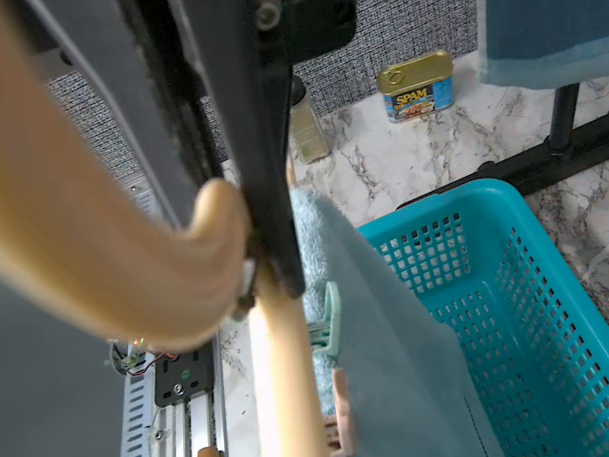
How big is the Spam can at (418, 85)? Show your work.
Actual size ≈ 9.2 cm
Edges: (383, 97), (451, 76)
Apparent size = √((451 − 383)² + (97 − 76)²) = 71 px
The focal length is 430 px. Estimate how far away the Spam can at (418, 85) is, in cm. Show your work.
Depth = focal length × actual size ÷ apparent size = 430 × 9.2 ÷ 71 = 55.7 cm
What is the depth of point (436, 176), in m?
0.554
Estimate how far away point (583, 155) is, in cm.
48.0
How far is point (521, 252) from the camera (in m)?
0.377
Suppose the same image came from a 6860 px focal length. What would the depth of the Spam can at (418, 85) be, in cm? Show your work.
Depth = focal length × actual size ÷ apparent size = 6860 × 9.2 ÷ 71 = 888.9 cm
